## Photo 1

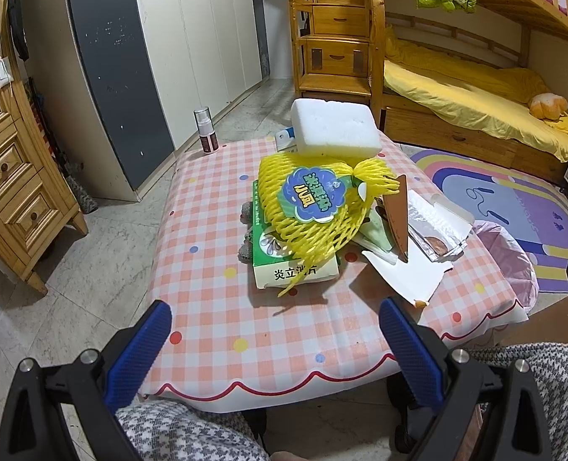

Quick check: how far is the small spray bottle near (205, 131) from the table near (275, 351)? 417 millimeters
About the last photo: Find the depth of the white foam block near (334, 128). 268 millimeters
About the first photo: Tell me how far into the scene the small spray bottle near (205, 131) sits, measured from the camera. 462 millimeters
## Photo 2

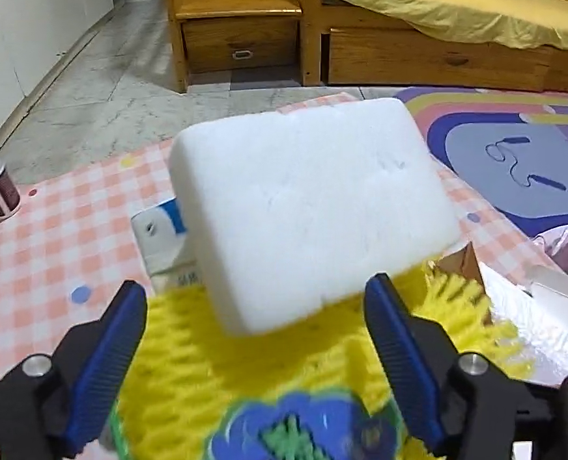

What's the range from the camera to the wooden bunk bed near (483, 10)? 1067 millimeters
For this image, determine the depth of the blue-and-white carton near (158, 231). 165 millimeters
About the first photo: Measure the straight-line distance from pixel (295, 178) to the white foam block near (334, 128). 78 millimeters
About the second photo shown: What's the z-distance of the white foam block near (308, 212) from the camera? 125 millimeters
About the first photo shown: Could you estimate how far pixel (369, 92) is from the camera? 1217 millimeters
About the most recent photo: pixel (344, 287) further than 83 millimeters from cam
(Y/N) Y
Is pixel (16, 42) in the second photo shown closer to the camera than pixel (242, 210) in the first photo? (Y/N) N
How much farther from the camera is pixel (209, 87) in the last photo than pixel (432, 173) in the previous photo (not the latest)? 184 millimeters
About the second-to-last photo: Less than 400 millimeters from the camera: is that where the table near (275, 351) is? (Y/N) Y
